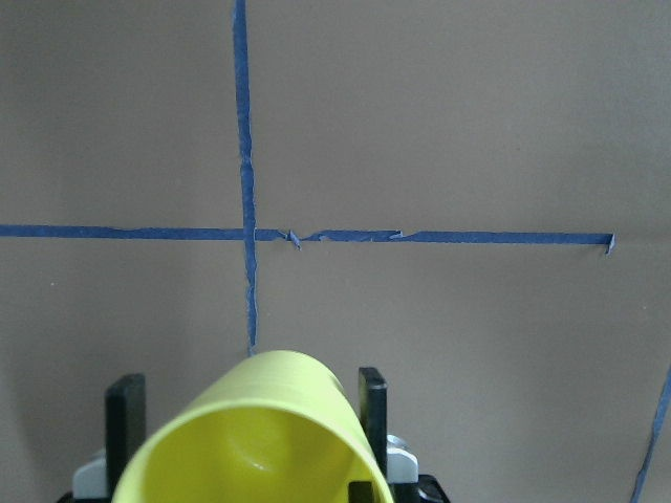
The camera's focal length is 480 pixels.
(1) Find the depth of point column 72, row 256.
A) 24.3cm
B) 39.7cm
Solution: B) 39.7cm
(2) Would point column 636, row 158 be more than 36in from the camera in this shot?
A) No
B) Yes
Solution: A) No
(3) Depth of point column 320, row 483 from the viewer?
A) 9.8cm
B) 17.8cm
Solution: B) 17.8cm
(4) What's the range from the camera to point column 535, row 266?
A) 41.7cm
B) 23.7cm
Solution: A) 41.7cm
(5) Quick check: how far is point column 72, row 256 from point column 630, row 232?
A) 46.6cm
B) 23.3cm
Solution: A) 46.6cm
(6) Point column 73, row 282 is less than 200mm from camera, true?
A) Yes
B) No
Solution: B) No
